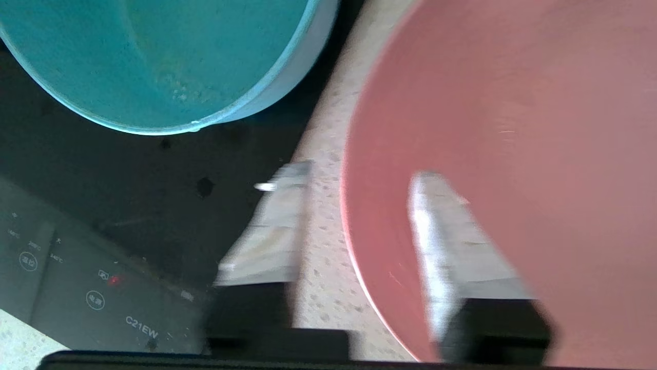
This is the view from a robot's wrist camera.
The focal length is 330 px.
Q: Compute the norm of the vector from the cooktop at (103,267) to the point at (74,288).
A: 0.027 m
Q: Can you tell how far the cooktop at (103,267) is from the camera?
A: 0.195 m
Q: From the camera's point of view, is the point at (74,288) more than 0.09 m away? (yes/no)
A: yes
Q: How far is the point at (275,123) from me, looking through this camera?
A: 0.165 m
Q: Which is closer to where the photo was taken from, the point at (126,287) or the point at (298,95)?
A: the point at (298,95)
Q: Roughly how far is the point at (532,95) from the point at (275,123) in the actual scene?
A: 0.120 m
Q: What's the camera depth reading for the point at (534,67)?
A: 0.145 m
